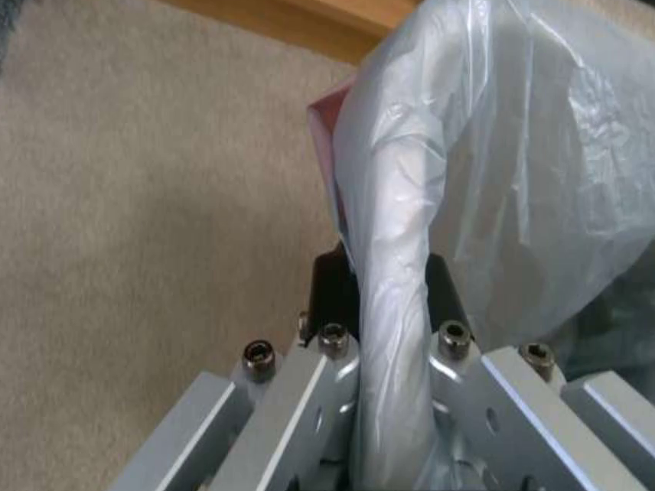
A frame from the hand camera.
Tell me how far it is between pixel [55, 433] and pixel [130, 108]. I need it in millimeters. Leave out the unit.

198

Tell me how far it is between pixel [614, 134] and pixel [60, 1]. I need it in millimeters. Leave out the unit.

420

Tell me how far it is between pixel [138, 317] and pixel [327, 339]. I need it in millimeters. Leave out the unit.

229

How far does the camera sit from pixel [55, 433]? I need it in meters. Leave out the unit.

0.244

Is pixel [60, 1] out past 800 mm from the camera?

No.

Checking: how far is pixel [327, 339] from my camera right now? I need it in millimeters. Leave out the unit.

98

